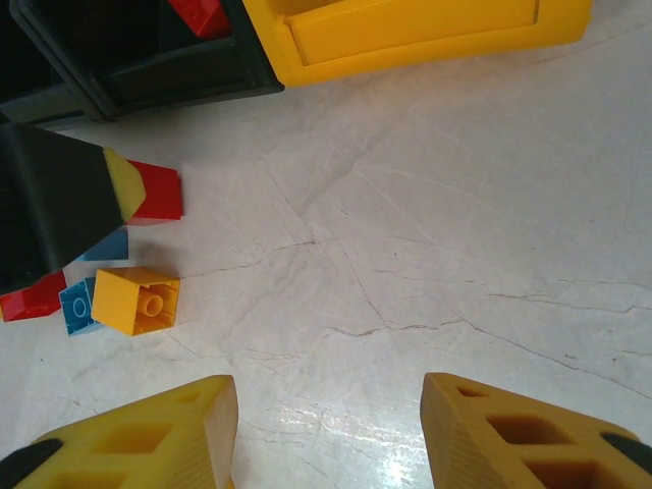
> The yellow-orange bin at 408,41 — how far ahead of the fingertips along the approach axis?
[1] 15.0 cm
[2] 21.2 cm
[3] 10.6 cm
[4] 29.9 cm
3
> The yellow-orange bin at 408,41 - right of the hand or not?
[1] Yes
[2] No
1
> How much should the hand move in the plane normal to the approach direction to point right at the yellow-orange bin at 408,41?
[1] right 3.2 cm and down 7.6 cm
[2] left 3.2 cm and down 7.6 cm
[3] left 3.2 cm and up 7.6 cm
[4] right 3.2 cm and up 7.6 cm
4
